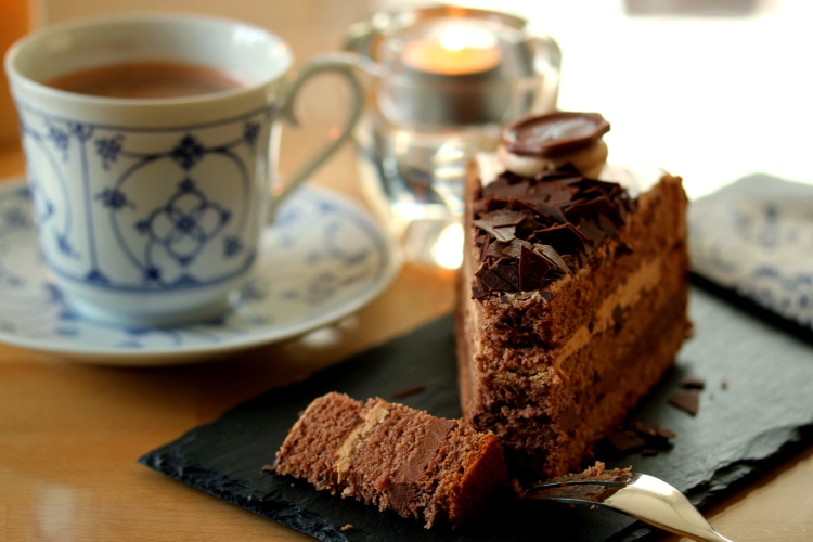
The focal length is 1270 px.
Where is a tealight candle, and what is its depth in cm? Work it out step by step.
Pixel: (454, 52)
Endpoints: (402, 56), (499, 49)
Size in the image = √((499 - 402)² + (56 - 49)²) = 97 px
True size ≈ 3.6 cm
Depth = focal length × true size / size in the image = 1270 × 3.6 / 97 = 47.1 cm
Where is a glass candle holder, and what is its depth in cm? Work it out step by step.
Pixel: (441, 111)
Endpoints: (407, 258), (478, 11)
Size in the image = √((478 - 407)² + (258 - 11)²) = 257 px
True size ≈ 9.7 cm
Depth = focal length × true size / size in the image = 1270 × 9.7 / 257 = 47.9 cm
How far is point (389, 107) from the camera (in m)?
0.475
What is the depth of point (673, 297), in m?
0.422
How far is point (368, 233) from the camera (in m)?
0.467
